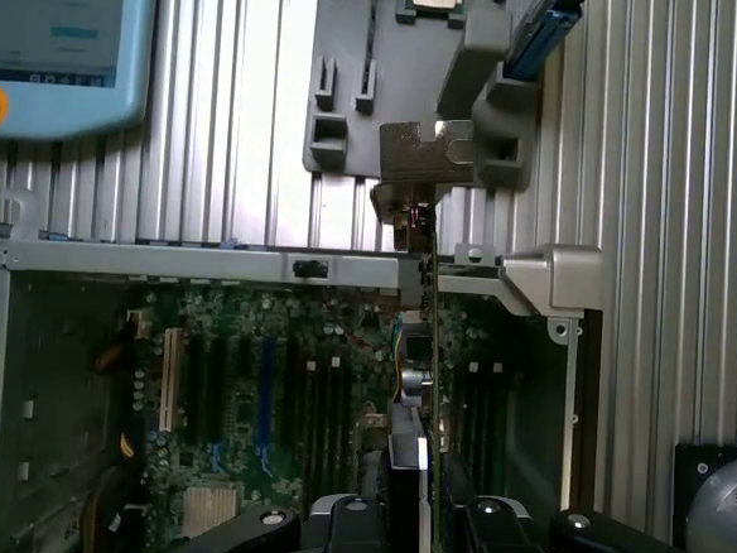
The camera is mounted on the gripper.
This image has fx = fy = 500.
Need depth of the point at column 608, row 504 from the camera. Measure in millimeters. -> The point at column 608, row 504 is at a depth of 450 mm.
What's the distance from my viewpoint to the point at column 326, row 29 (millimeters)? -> The distance between the lens and the point at column 326, row 29 is 451 mm.
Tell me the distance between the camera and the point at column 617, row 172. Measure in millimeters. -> The picture puts the point at column 617, row 172 at a depth of 457 mm.
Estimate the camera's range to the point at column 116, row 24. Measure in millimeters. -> Along the camera's viewing axis, the point at column 116, row 24 is 421 mm out.
